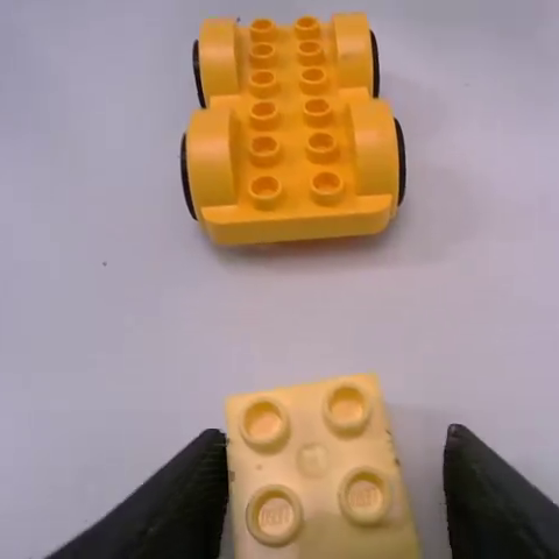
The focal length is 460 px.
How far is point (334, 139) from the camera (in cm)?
12.9
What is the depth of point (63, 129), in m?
0.17
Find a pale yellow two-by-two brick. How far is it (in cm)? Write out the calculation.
Pixel: (312, 478)
Endpoints: (228, 480), (398, 465)
Apparent span = sqrt((398 - 228)**2 + (480 - 465)**2) = 171 px
True span ~ 3.1 cm
Depth = focal length * true span / apparent span = 460 * 3.1 / 171 = 8.3 cm
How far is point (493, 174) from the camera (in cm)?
15.5
